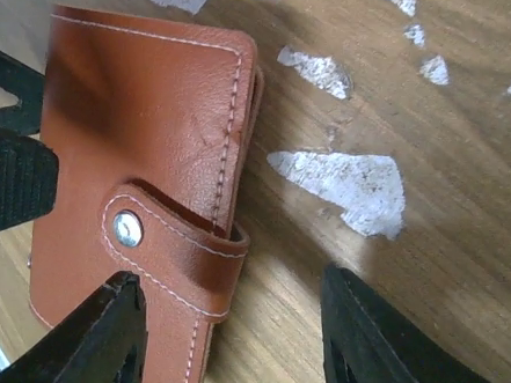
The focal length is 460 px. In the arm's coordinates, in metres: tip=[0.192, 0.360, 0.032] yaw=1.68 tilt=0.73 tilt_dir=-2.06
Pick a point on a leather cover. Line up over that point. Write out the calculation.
Leather cover: at (151, 100)
Spot straight below the gripper: (283, 266)
Gap right in the picture ≈ -0.026 m
Gap up in the picture ≈ 0.041 m
Picture right, in the arm's axes = (cos(yaw), sin(yaw)) = (cos(1.68), sin(1.68)) = (-0.109, 0.994)
Picture up, in the arm's axes = (-sin(yaw), cos(yaw)) = (-0.994, -0.109)
Move = gap right * picture right + gap up * picture up = -0.026 * (-0.109, 0.994) + 0.041 * (-0.994, -0.109) = (-0.038, -0.030) m
New position = tip + move = (0.192, 0.360) + (-0.038, -0.030) = (0.154, 0.330) m
Distance to move = sqrt((-0.038)^2 + (-0.030)^2) = 0.048 m
Lined up to begin with (within 0.02 m)? 0.048 >= 0.02, so no
